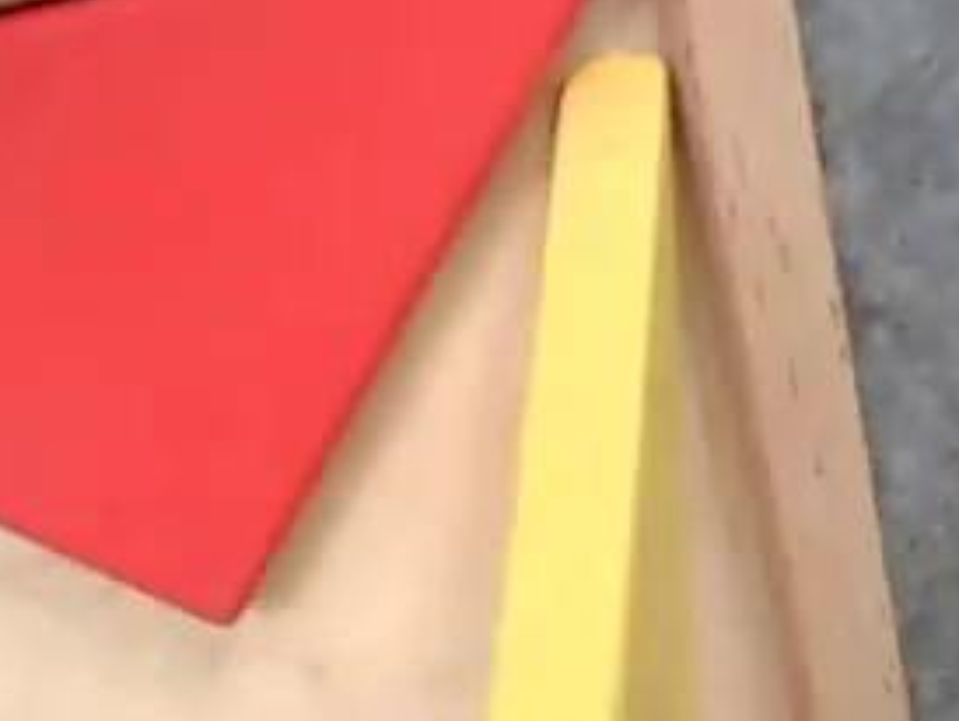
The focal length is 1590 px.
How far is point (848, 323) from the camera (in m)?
0.156
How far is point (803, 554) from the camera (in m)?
0.155
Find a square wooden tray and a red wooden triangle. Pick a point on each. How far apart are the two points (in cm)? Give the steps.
Square wooden tray: at (775, 295), depth ≈ 14.7 cm
Red wooden triangle: at (82, 229), depth ≈ 13.0 cm
Gap across the image ≈ 5.8 cm
Depth gap = 14.7 − 13.0 = 1.7 cm
Total distance = √(gap across the image² + depth gap²) = √(5.8² + 1.7²) = 6.0 cm
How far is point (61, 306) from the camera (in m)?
0.131
